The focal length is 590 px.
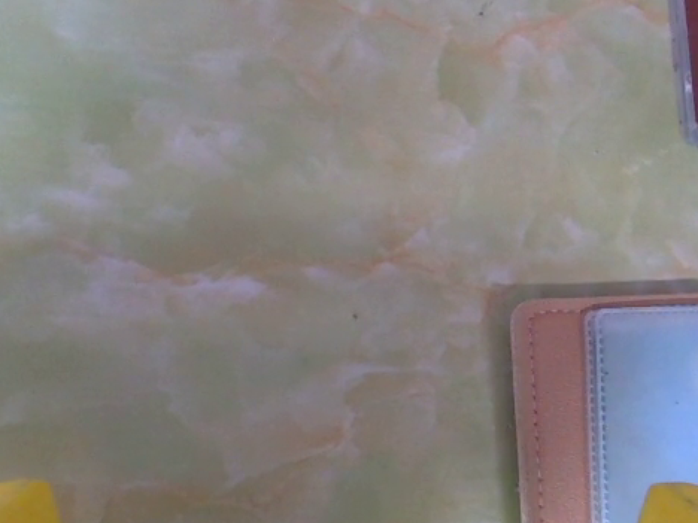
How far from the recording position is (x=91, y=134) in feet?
0.392

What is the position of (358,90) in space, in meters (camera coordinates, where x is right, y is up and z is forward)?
(0.002, 0.039, 0.135)

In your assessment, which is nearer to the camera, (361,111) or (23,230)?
(23,230)

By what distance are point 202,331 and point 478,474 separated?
6.8 cm

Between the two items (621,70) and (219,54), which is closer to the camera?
(219,54)

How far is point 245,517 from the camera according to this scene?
116mm

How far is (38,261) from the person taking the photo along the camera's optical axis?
0.373ft

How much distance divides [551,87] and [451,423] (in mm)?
85

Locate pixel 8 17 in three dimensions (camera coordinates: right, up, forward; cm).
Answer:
(-6.9, 4.9, 11.9)

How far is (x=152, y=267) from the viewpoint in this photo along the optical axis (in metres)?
0.119

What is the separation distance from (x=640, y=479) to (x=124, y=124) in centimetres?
13.6

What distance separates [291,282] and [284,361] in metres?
0.017

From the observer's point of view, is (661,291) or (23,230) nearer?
(23,230)

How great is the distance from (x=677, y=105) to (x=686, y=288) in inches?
1.89

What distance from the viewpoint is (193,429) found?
0.116 metres

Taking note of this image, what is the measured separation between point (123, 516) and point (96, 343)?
3.4 cm

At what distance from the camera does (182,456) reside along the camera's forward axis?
115 mm

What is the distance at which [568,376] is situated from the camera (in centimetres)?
13.0

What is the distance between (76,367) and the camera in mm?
112

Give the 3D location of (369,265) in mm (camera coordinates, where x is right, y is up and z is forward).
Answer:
(4, -1, 129)

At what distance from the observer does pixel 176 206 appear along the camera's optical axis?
12.1cm
